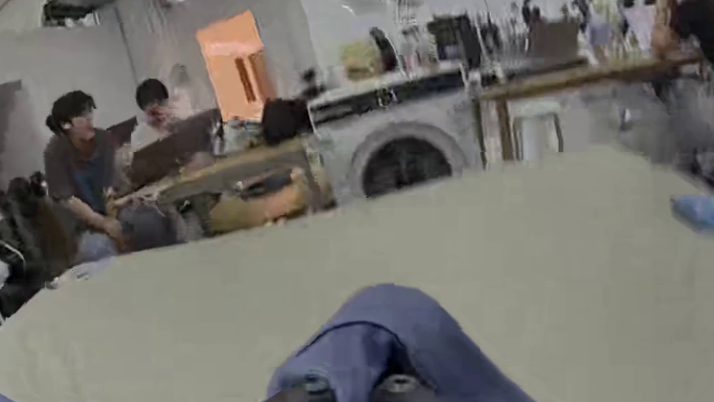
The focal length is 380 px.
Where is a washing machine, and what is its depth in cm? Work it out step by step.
Pixel: (393, 132)
Edge pixels: (321, 150), (473, 111)
Span in pixels = √((473 − 321)² + (150 − 111)²) = 157 px
Real span ≈ 58.0 cm
Distance = focal length × real span / span in pixels = 380 × 58.0 / 157 = 140.4 cm
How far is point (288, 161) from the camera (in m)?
1.476
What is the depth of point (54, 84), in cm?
412.1
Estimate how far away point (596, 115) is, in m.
3.108
